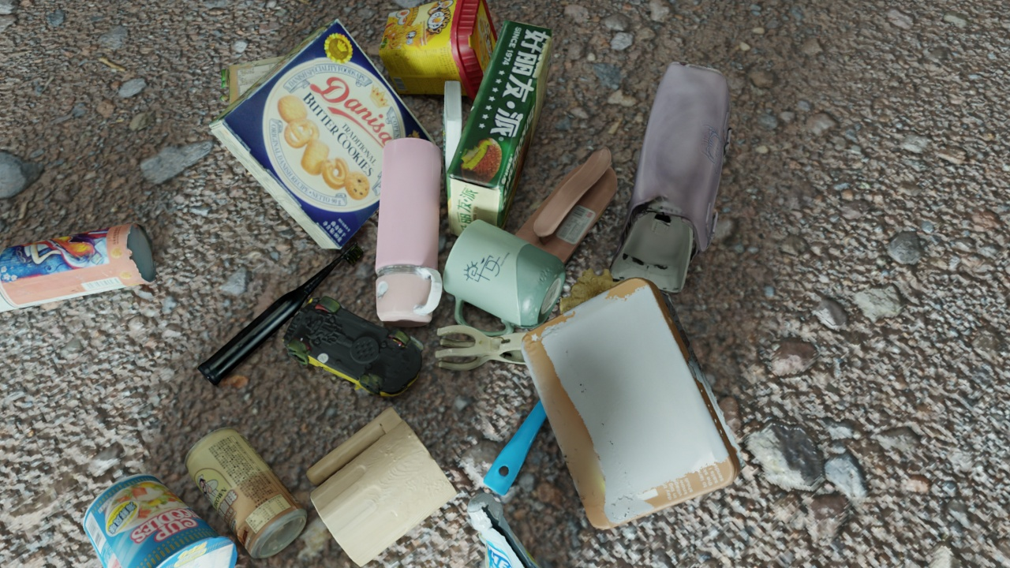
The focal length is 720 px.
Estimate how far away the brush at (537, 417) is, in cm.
71.6
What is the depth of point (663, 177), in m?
0.71
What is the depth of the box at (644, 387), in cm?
61.7
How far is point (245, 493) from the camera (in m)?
0.63
